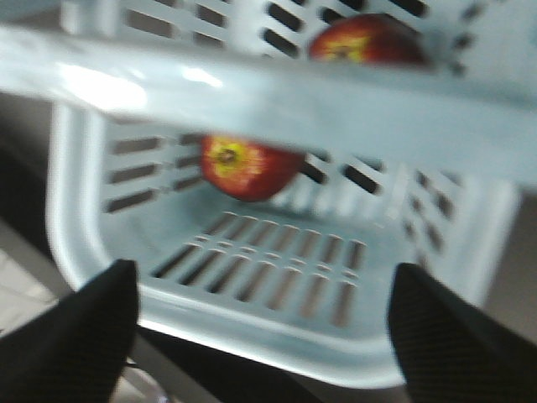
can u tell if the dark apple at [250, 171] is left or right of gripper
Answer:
left
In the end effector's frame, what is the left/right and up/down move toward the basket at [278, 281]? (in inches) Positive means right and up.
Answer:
0.2, -2.6
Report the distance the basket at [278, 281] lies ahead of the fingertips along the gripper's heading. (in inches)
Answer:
4.1
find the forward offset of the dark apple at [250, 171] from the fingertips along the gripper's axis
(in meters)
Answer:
0.139
